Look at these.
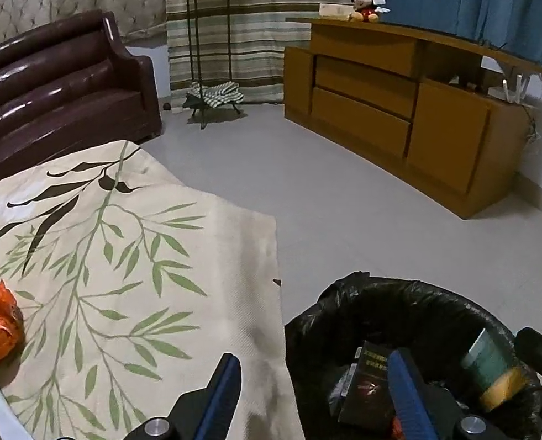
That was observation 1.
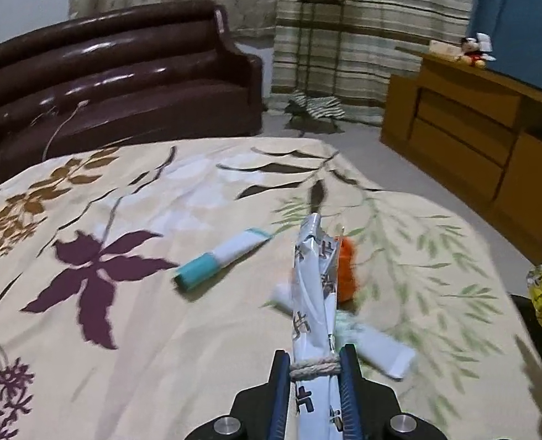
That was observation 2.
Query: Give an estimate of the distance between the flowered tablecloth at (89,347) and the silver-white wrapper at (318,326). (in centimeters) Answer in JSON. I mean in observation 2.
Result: {"answer_cm": 15.5}
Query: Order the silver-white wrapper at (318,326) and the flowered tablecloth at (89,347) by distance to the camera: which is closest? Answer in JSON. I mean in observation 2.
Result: {"answer": "silver-white wrapper"}
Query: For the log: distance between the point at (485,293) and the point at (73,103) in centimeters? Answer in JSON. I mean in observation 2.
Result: {"answer_cm": 226.0}
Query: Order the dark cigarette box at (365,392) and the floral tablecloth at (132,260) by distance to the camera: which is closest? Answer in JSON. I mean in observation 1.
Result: {"answer": "floral tablecloth"}
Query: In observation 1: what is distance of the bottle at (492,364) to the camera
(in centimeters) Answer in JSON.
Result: {"answer_cm": 24.6}
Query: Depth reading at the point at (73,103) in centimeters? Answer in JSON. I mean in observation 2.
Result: {"answer_cm": 178.6}
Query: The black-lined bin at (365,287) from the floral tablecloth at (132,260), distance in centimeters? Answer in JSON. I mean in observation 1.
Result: {"answer_cm": 21.6}
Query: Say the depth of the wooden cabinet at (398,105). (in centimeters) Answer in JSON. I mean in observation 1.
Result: {"answer_cm": 131.0}
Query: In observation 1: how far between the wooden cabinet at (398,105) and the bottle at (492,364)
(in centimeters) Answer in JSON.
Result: {"answer_cm": 127.5}
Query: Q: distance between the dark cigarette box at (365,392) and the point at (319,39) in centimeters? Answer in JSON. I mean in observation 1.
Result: {"answer_cm": 166.7}
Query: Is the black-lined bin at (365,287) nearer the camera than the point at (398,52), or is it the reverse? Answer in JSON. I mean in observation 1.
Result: {"answer": "black-lined bin at (365,287)"}
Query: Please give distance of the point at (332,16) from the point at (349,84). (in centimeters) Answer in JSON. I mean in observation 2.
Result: {"answer_cm": 53.0}
